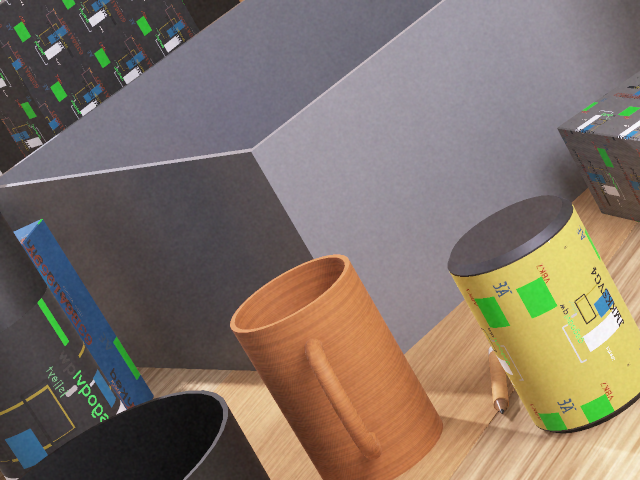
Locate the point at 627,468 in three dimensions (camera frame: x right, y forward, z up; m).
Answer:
(0.154, 0.962, -0.114)

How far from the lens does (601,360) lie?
100.5 cm

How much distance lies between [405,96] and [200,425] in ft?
0.916

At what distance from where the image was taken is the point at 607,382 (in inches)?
39.68

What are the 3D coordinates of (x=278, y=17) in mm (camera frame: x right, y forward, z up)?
(-36, 1672, 194)

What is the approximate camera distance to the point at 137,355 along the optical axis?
58.38 inches

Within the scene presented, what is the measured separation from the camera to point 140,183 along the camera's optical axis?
1.310 m

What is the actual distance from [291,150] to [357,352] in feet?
0.590

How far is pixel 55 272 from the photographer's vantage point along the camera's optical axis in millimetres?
1359

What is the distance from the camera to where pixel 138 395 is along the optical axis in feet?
4.583

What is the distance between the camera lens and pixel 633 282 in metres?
1.158

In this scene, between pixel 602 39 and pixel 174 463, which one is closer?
pixel 174 463

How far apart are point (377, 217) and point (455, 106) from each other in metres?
0.099

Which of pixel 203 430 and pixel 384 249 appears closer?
pixel 203 430

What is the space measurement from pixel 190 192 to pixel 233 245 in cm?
4.5

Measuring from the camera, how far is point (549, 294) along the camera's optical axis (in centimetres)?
99.0

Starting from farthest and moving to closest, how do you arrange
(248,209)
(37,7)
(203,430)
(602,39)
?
(37,7) → (602,39) → (248,209) → (203,430)

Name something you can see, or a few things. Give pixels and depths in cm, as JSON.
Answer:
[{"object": "can", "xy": [550, 313], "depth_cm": 99.3}, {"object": "mug", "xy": [337, 372], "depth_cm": 106.6}]
